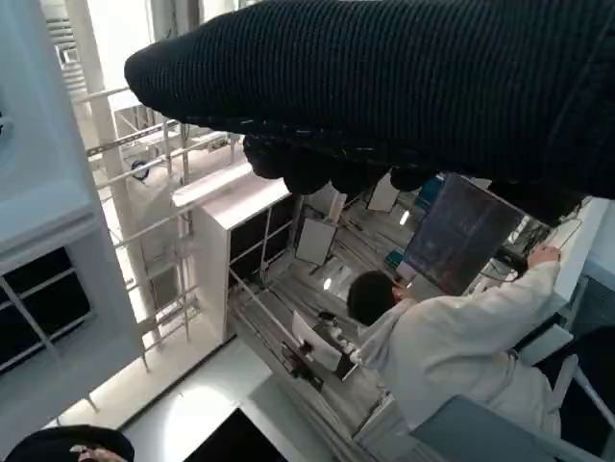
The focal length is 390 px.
- Out of point (253, 34) and point (596, 26), which one is the farther away? Tell me briefly.
- Point (253, 34), I'd say.
- Where along the depth axis is the glove at (403, 87), counting from the camera? Tell me briefly.
- Somewhere near 6.0cm.
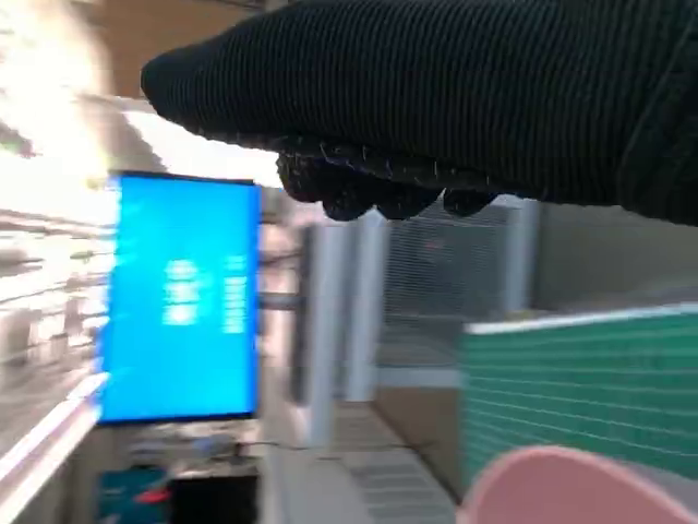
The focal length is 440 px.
- Out of point (527, 209) and point (365, 285), which one is the farther away? Tell me briefly.
- Point (527, 209), I'd say.
- Where along the depth axis is point (339, 310), counting from the camera? Tell me briefly.
- Somewhere near 62.8cm.
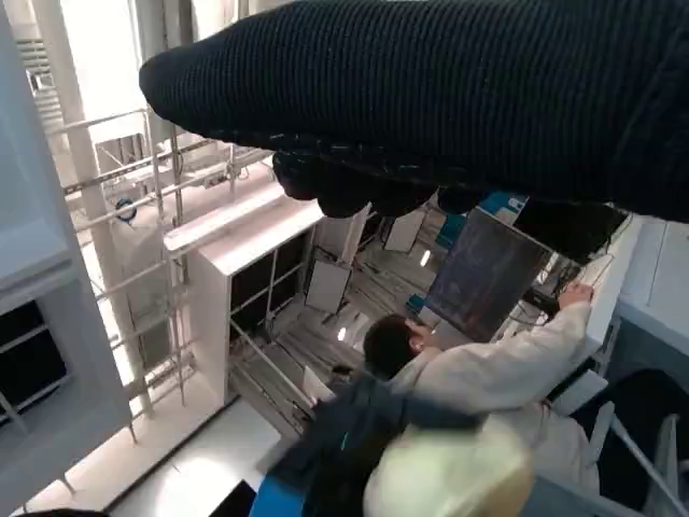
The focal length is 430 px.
- Where along the depth axis is point (353, 30), counting from the camera? Tell me briefly.
- Somewhere near 6.1cm.
